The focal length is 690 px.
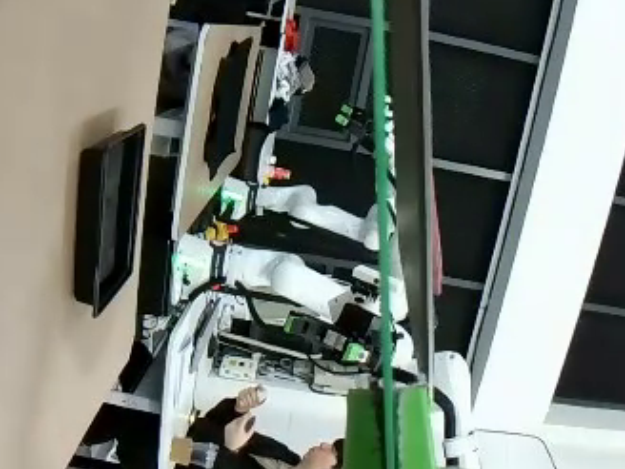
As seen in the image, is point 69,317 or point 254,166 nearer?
point 69,317

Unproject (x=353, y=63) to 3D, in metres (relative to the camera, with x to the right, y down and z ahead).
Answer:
(0.260, -1.137, 4.509)

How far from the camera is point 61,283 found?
66.0cm

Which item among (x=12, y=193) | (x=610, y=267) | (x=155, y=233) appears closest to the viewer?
(x=12, y=193)

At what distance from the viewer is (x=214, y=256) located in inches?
80.25

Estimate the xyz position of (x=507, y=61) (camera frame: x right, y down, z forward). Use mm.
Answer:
(1291, -1164, 4400)

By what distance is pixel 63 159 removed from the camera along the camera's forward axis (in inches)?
24.17

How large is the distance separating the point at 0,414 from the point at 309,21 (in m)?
4.196

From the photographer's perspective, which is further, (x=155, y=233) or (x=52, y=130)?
(x=155, y=233)

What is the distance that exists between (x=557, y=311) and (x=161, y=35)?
14.536ft

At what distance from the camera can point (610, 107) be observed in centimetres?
424.0

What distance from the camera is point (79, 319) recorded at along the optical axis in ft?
2.400

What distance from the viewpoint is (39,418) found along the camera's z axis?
2.079ft

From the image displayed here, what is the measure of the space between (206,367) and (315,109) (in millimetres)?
2413

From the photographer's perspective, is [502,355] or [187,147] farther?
[502,355]

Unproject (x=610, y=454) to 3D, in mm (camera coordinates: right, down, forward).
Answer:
(2257, 1706, 4769)

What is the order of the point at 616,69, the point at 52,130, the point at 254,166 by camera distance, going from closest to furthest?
the point at 52,130
the point at 254,166
the point at 616,69

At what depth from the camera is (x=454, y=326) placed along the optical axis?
509.0cm

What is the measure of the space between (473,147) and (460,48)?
689 millimetres

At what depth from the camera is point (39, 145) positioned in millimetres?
550

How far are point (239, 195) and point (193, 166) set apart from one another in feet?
2.884

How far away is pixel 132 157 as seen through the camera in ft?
2.538

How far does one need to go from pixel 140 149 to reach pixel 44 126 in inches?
8.93
